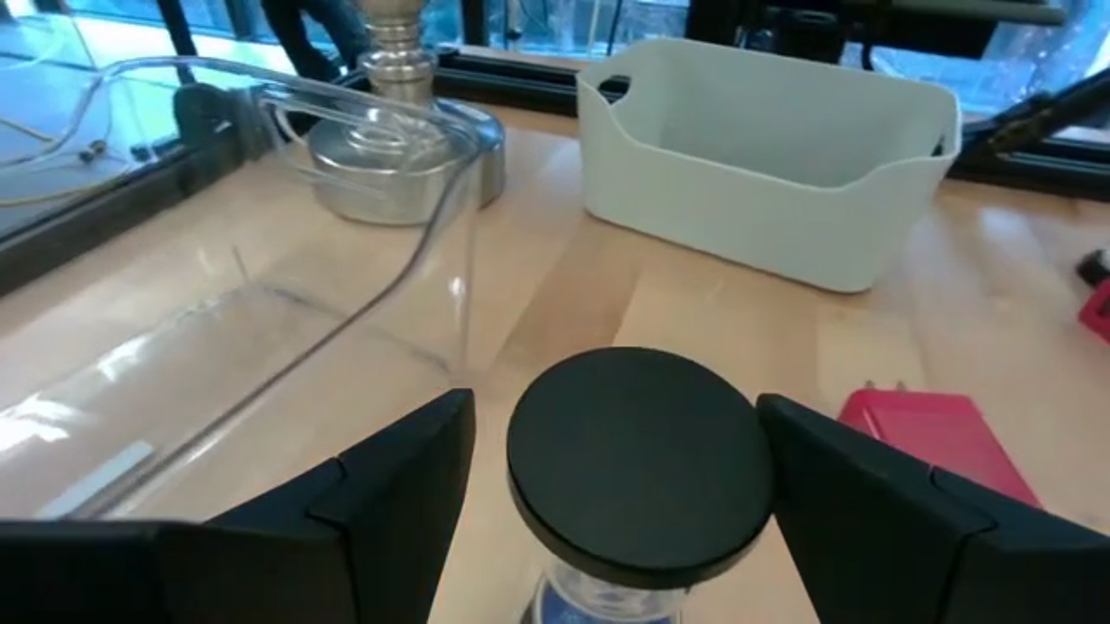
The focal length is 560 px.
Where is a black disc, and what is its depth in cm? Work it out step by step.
Pixel: (642, 479)
Edges: (509, 468), (770, 468)
Size in the image = 770 - 509 = 261 px
Actual size ~ 4.3 cm
Depth = focal length * actual size / size in the image = 560 * 4.3 / 261 = 9.2 cm
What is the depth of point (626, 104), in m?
0.381
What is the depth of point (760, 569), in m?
0.181
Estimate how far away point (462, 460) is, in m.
0.097
